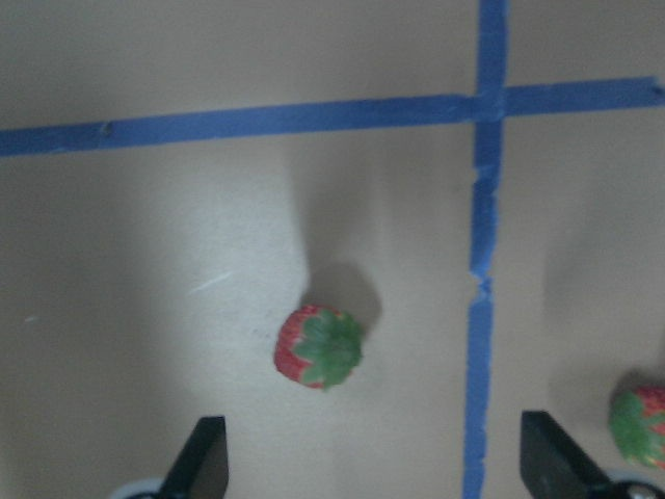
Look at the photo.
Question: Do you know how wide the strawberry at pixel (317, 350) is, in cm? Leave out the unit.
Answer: 3.1

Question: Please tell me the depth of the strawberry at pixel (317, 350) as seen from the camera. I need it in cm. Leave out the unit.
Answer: 16.7

